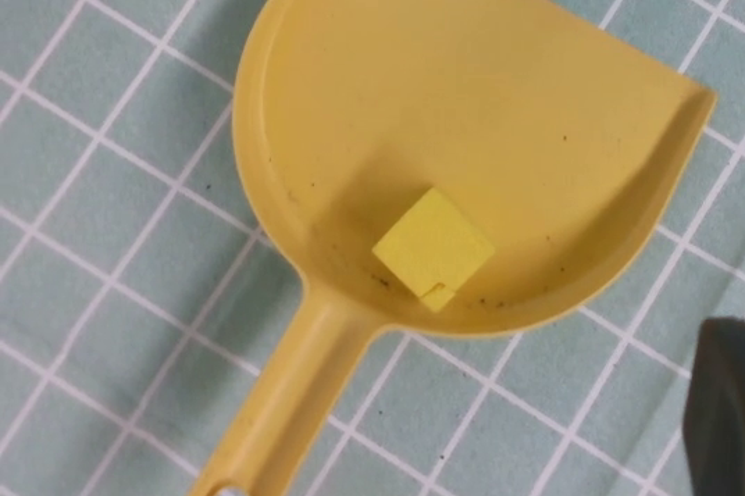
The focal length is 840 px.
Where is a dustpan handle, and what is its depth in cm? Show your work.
Location: (270, 435)
Opposite edges: (253, 389), (320, 429)
Span in the image = √((320 − 253)² + (429 − 389)²) = 78 px
Physical span ≈ 2.9 cm
Depth = focal length × physical span / span in the image = 840 × 2.9 / 78 = 31.2 cm
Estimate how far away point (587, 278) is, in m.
0.354
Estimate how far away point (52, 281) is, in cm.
36.1
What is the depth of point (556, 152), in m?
0.371
